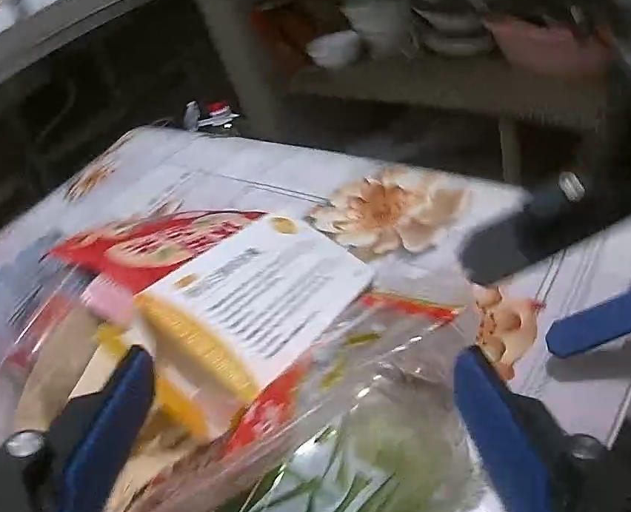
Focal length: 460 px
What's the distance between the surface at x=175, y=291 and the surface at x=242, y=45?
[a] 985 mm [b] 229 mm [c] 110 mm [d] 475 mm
a
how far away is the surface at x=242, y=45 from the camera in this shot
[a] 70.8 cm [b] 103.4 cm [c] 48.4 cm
b
